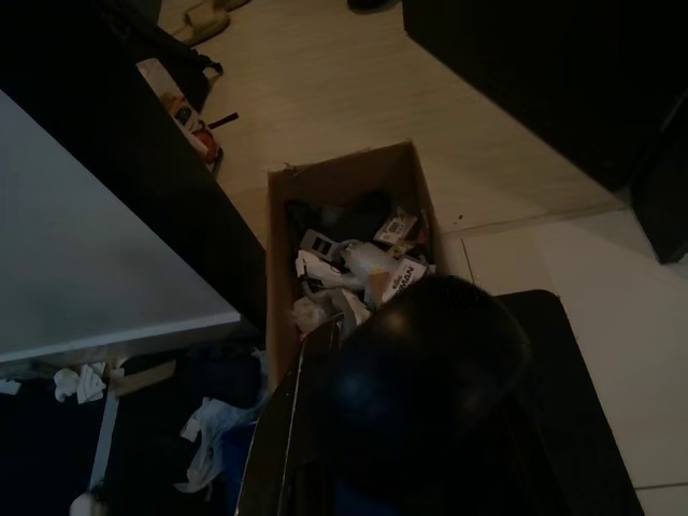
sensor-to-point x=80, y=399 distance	84.0 cm
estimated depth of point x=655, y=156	73.4 cm
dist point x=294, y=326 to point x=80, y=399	47.6 cm
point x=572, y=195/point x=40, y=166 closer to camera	point x=40, y=166
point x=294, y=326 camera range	73.1 cm
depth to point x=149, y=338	79.1 cm
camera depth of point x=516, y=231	82.7 cm
